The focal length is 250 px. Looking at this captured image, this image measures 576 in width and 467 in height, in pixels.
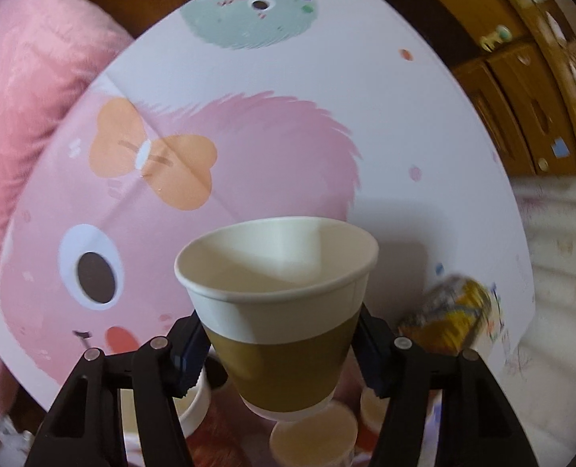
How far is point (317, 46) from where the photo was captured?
148mm

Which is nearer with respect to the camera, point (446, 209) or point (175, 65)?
point (175, 65)

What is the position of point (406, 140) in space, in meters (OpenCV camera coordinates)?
(0.095, -0.074, 0.170)

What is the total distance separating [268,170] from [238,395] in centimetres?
17.9

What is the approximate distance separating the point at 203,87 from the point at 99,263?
0.144m

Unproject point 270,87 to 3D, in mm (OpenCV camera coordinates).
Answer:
(-11, -99, 147)

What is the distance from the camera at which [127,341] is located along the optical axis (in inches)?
5.82

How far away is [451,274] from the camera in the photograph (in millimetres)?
197

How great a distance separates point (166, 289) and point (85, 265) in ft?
0.232

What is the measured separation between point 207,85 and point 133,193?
0.290 ft

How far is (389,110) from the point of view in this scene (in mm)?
165

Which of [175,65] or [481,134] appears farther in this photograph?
[481,134]

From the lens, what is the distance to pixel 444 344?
0.121 metres

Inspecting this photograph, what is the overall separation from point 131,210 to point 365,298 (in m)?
0.181

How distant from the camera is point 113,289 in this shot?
14.2 cm

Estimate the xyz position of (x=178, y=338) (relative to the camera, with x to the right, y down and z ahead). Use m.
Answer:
(-0.042, 0.041, 0.082)

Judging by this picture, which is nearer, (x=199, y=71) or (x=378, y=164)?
(x=199, y=71)

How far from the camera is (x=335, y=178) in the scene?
0.534 feet

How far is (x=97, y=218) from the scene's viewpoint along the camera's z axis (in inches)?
5.29

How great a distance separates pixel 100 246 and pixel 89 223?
19 millimetres

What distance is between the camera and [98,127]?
12.5 cm
